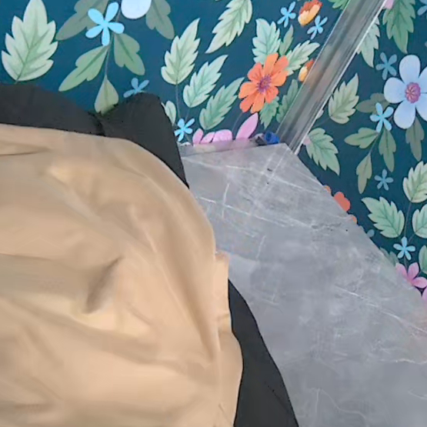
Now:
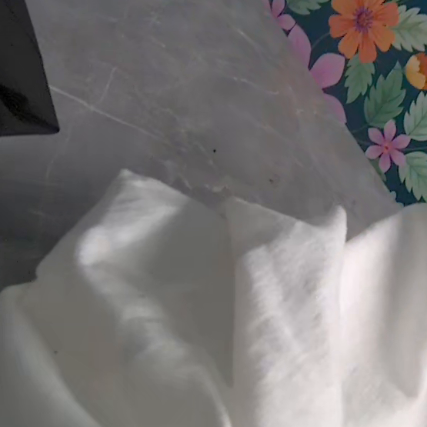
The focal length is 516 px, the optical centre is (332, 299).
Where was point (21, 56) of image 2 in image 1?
out of view
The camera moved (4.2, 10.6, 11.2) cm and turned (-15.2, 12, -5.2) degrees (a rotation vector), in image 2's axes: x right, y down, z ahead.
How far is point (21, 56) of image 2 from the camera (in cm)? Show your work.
In image 1: out of view, so can't triangulate
Depth ≈ 25.6 cm
